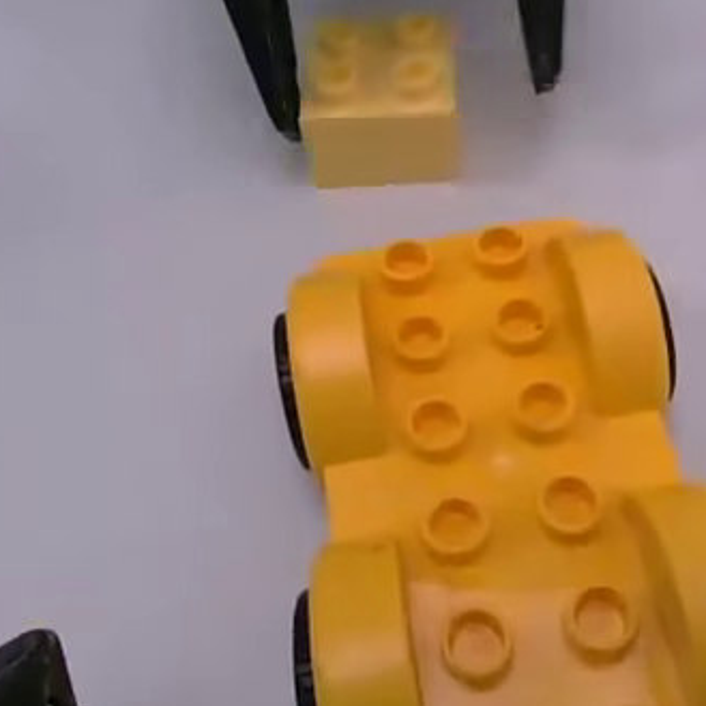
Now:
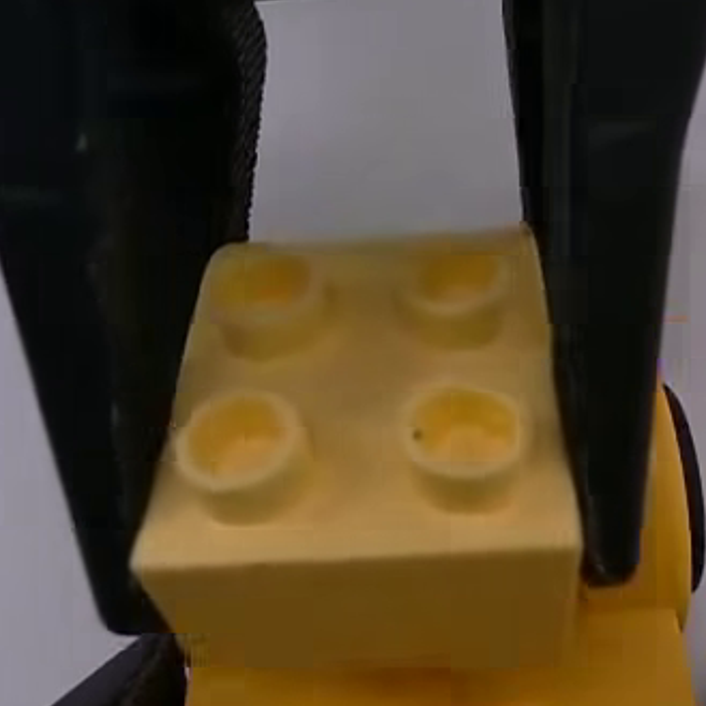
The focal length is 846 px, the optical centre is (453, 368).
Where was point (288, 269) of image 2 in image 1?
moved
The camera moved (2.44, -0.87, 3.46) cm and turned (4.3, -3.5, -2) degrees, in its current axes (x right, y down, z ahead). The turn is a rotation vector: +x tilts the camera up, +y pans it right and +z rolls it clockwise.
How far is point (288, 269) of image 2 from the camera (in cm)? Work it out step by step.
Match in image 1: it moved, so can't triangulate
Depth ~ 8.0 cm
